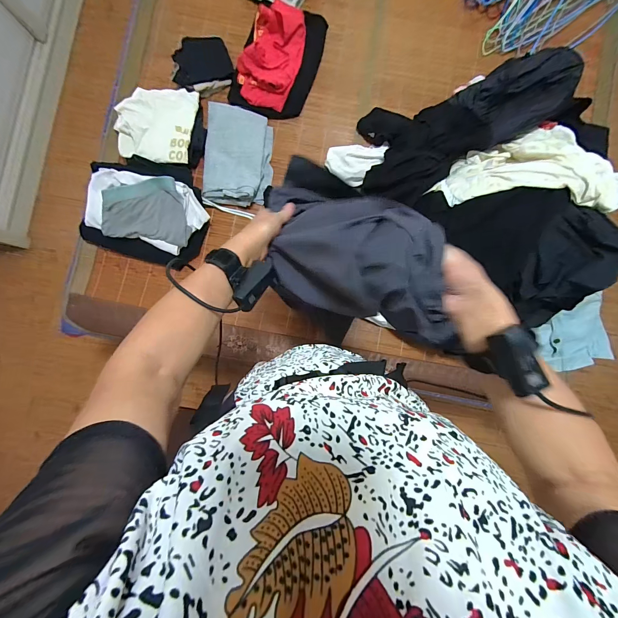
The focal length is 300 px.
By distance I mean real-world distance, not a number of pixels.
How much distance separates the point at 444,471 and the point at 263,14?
1.134 metres

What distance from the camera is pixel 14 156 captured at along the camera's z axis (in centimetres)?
131.2

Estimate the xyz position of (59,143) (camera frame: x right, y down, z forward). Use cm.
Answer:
(-117.7, -78.3, 142.9)

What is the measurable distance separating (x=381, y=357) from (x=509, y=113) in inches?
28.60

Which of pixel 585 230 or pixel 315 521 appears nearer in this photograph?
pixel 315 521

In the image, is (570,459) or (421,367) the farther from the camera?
(421,367)

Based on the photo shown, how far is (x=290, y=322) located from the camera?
0.871m

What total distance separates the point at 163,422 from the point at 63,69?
75.31 inches

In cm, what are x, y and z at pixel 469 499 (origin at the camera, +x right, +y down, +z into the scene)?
(10.3, 12.2, 19.4)

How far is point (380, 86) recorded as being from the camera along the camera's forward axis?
0.914 m

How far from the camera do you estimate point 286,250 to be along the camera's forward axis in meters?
0.461

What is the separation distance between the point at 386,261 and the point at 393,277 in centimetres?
2.0

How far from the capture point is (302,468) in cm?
19.2

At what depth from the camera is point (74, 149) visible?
146.3 centimetres

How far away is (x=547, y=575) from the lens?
16.2 cm

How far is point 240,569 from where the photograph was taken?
0.140m

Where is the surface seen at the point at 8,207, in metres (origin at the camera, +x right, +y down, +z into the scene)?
(-1.298, -0.438, 1.308)

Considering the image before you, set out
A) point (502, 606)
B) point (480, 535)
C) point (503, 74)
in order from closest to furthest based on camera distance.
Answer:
point (502, 606)
point (480, 535)
point (503, 74)

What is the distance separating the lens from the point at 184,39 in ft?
2.930

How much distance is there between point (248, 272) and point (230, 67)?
836 mm

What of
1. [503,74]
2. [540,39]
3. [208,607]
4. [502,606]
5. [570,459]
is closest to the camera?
[208,607]

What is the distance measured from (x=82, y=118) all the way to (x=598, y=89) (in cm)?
202.8
